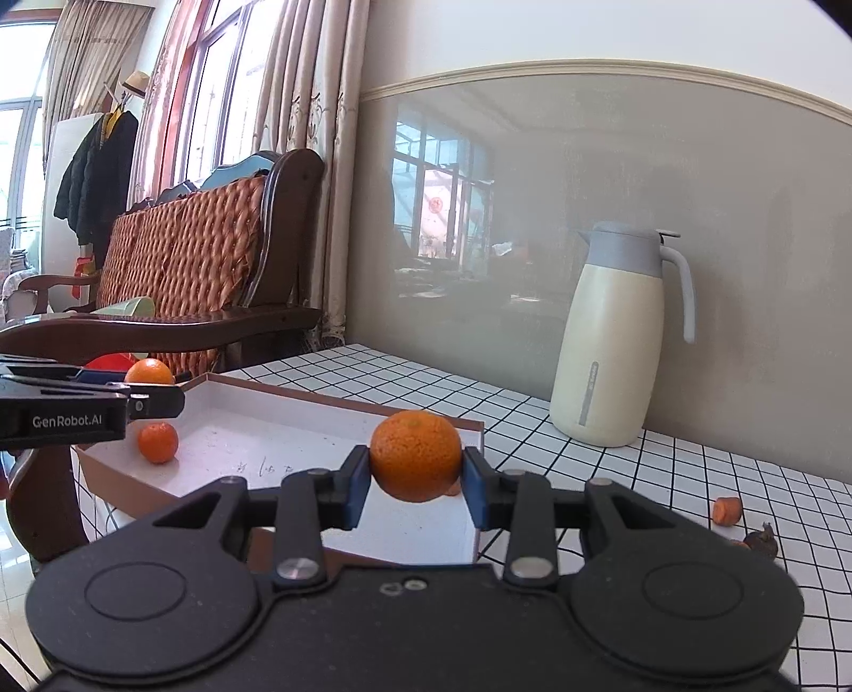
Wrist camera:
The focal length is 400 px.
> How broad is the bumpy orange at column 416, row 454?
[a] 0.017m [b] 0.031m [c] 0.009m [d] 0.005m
b
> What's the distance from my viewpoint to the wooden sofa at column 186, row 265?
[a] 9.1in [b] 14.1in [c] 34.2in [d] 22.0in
c
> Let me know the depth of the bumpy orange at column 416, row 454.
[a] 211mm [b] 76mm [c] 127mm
c
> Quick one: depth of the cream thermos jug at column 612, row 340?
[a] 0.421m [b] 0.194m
a
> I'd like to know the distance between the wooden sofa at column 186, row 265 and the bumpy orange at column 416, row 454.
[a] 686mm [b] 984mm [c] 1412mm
b
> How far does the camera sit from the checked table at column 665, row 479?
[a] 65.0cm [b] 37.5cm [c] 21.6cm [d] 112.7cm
b
